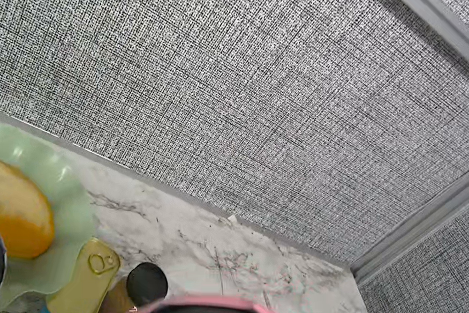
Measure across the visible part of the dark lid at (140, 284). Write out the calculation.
Actual size ≈ 4.3 cm
Edges: (126, 290), (165, 276)
Size in the image = √((165 − 126)² + (290 − 276)²) = 41 px
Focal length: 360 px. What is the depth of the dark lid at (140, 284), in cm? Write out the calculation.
Distance = focal length × actual size / size in the image = 360 × 4.3 / 41 = 37.8 cm
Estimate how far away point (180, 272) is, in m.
0.54
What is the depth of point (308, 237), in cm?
79.8
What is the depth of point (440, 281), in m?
0.71
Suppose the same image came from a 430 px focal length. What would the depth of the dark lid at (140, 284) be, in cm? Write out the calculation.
Distance = focal length × actual size / size in the image = 430 × 4.3 / 41 = 45.1 cm
